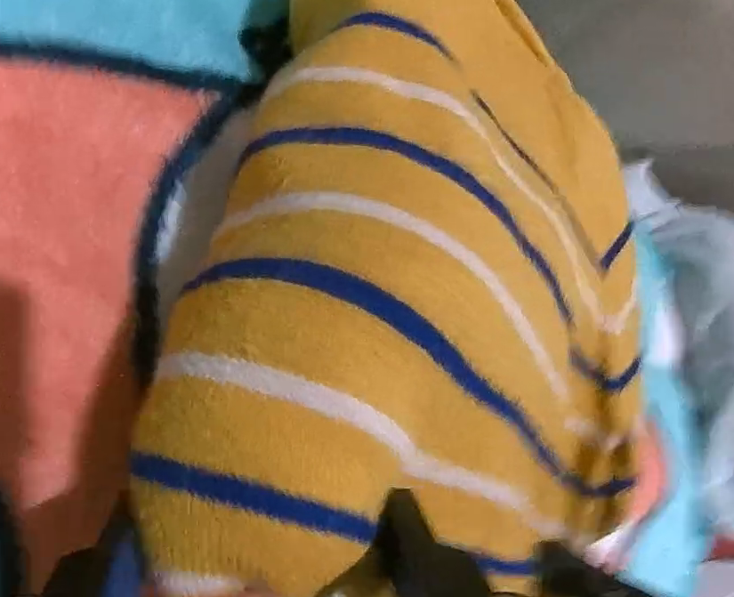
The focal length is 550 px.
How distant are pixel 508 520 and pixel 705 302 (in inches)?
15.27

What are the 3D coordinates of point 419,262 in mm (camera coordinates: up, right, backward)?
(9, 12, -128)

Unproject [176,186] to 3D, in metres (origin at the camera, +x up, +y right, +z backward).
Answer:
(0.036, -0.058, -0.161)

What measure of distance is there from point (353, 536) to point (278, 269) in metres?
0.06

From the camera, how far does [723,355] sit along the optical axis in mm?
421

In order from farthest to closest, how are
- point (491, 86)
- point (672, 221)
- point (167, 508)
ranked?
point (672, 221)
point (491, 86)
point (167, 508)

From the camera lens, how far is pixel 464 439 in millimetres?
136

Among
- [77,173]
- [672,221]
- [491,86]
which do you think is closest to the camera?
[77,173]

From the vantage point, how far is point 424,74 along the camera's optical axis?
0.15 metres

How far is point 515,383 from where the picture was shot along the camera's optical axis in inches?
6.06

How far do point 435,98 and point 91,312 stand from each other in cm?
11.5

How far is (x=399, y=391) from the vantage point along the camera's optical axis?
11.6 cm

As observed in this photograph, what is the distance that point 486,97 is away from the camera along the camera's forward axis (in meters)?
0.19

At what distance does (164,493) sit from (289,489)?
0.03 metres

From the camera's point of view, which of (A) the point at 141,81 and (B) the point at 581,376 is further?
(B) the point at 581,376

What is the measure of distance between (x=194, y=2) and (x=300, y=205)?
11.1cm

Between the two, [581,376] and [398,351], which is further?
[581,376]

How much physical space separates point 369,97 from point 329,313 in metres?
0.07

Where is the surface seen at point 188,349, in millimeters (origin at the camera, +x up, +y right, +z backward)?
(-10, -37, -109)

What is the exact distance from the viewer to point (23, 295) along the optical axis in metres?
0.12

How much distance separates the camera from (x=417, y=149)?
5.55 inches

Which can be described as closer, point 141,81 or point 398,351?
point 398,351

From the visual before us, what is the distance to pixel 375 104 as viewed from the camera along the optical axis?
0.14 metres
